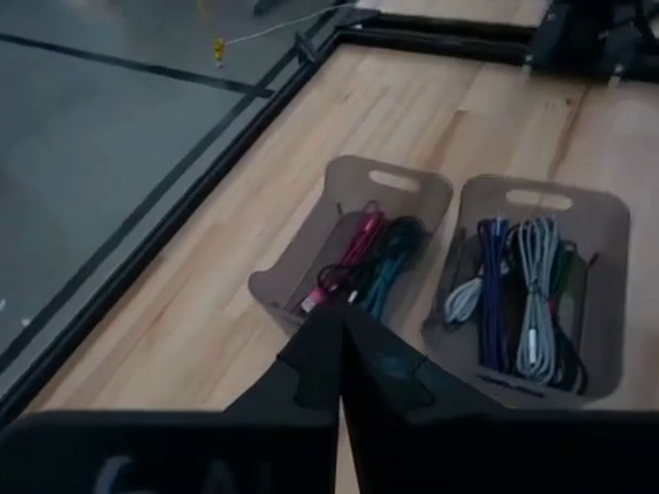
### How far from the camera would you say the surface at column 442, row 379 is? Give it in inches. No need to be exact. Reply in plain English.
Measured from the camera, the surface at column 442, row 379 is 3 inches away.

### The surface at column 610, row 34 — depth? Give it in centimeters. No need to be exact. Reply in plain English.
The range from the camera to the surface at column 610, row 34 is 61 centimeters.

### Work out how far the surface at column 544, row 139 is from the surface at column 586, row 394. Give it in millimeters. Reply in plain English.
The surface at column 544, row 139 and the surface at column 586, row 394 sit about 327 millimeters from each other.

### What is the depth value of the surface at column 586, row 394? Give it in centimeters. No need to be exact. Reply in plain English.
The surface at column 586, row 394 is at a depth of 39 centimeters.

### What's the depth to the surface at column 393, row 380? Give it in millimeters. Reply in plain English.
From the lens, the surface at column 393, row 380 is about 68 millimeters away.

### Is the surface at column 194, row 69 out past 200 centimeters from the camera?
Yes.

